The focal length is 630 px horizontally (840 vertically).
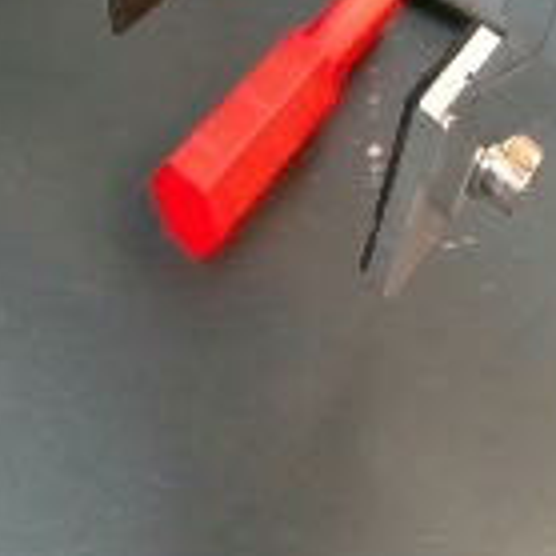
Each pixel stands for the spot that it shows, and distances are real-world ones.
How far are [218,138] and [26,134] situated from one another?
60 mm

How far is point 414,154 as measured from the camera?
0.115 meters

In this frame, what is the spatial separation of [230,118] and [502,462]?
3.43 inches

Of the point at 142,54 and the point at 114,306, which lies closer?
the point at 114,306

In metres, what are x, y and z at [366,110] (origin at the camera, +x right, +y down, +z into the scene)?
(0.027, -0.039, 0.195)

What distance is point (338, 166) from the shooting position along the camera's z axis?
0.596ft

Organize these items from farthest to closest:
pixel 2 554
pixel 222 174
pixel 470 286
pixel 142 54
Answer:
pixel 142 54 → pixel 470 286 → pixel 222 174 → pixel 2 554

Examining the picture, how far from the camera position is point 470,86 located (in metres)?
0.107

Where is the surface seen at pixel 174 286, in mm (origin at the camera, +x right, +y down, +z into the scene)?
(-26, 1, 155)

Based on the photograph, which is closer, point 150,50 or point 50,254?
point 50,254

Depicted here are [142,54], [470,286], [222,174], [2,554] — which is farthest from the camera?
[142,54]

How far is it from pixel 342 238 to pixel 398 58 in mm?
65

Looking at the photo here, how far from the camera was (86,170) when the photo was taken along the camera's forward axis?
0.551ft

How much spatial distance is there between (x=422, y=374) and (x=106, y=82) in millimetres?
111

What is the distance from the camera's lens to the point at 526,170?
0.119m

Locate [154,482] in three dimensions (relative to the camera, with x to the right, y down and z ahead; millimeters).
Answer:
(-26, 32, 132)

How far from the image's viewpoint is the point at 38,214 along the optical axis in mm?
159

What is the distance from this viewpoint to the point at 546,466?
0.147 m

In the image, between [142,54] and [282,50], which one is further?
[142,54]

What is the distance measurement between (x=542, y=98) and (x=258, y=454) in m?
0.077

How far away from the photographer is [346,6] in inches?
7.45

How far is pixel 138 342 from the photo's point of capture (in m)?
0.146
